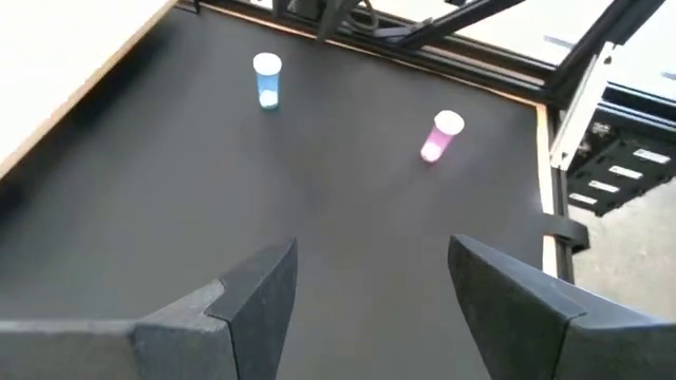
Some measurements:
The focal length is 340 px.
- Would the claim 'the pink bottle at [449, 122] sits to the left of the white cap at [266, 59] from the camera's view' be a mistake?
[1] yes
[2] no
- 1
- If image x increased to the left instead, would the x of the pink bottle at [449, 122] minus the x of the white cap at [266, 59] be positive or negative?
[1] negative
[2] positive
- 1
